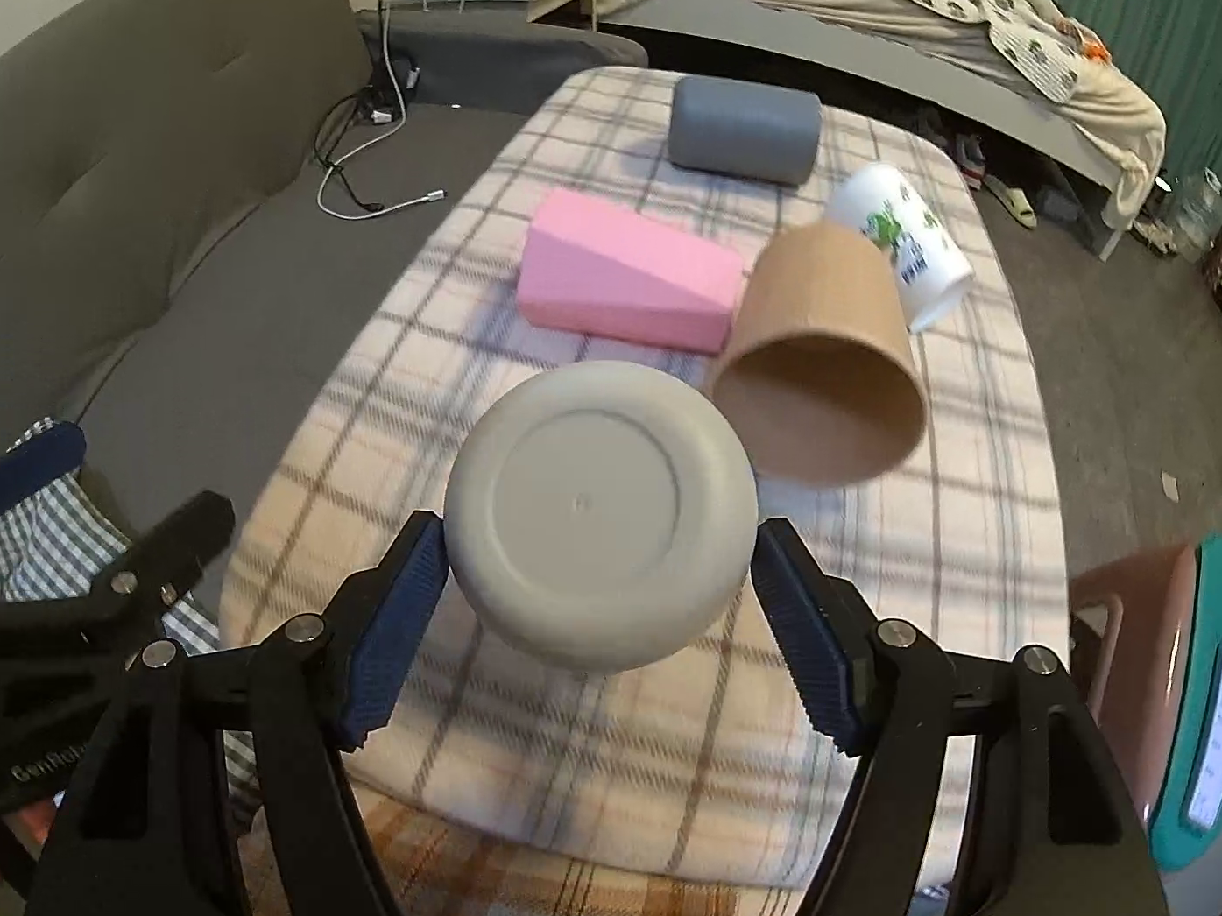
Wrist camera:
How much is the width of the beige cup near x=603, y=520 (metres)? 0.066 metres.
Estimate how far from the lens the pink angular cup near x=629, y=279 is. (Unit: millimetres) 230 millimetres.
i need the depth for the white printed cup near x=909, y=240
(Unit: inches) 9.8 inches.
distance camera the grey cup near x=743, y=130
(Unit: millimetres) 322 millimetres.
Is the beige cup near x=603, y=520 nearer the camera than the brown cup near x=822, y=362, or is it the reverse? The beige cup.
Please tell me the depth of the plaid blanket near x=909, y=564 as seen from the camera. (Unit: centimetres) 19.7 centimetres.
